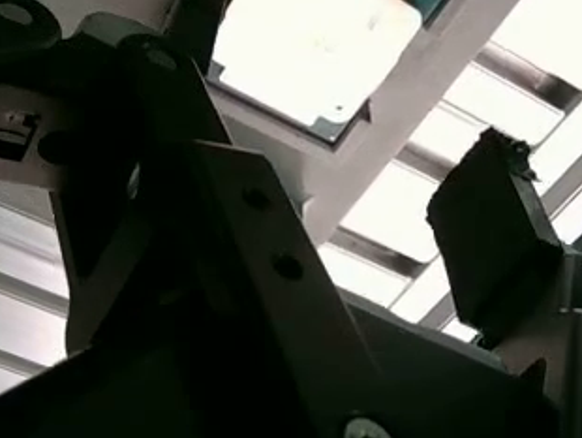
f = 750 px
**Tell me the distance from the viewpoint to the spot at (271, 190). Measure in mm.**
91 mm

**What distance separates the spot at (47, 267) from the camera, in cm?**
26.4 cm

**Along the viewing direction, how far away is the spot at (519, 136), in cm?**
22.6 cm

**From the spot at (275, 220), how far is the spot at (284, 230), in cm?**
0.2 cm

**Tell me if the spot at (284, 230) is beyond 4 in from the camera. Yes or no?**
No

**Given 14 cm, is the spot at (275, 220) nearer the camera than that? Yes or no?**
Yes

